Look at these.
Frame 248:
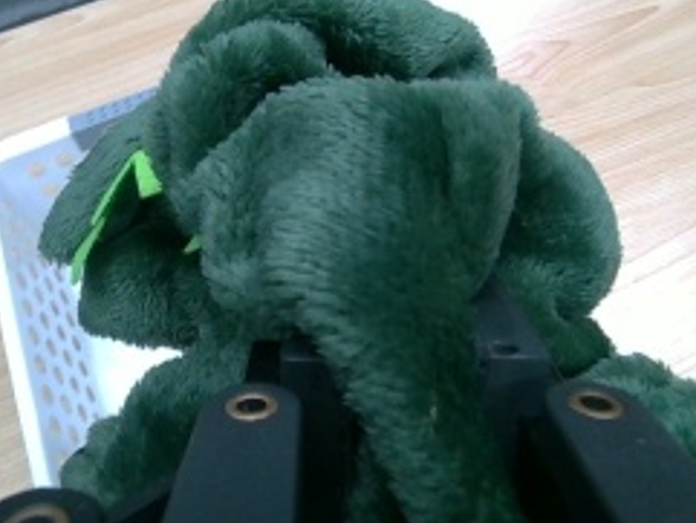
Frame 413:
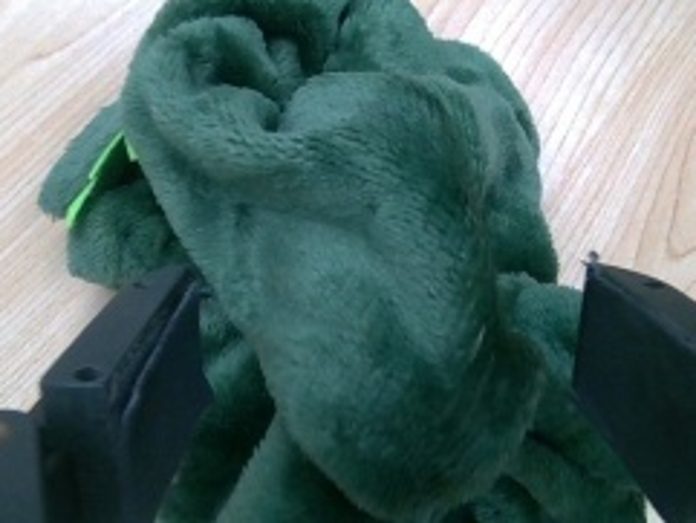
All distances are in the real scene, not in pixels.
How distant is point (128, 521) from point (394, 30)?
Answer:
Looks like 14.0 cm.
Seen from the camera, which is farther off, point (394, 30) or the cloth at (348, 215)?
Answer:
Point (394, 30) is further away.
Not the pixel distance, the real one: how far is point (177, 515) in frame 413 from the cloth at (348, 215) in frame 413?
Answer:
My estimate is 7.2 cm.
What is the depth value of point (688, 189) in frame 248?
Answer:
It's about 35.8 cm away.
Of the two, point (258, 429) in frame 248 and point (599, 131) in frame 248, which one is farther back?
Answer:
The farther one is point (599, 131) in frame 248.
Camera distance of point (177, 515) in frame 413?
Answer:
12.8 cm, roughly.
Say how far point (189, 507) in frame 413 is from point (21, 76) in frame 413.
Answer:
~17.6 cm
